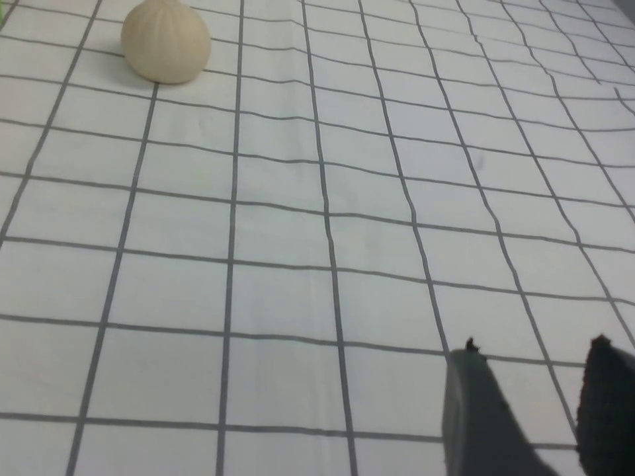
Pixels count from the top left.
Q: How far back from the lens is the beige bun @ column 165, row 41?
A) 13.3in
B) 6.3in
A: A) 13.3in
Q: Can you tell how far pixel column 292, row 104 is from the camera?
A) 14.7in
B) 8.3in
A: A) 14.7in
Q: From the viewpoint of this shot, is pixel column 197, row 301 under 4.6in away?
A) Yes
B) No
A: B) No
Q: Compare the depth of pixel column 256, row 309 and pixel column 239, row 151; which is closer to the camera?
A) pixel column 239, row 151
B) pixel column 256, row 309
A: B) pixel column 256, row 309
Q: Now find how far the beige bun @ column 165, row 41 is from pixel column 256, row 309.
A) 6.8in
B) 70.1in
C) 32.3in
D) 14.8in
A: A) 6.8in
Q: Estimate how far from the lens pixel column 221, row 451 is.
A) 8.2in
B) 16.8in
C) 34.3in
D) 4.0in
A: A) 8.2in
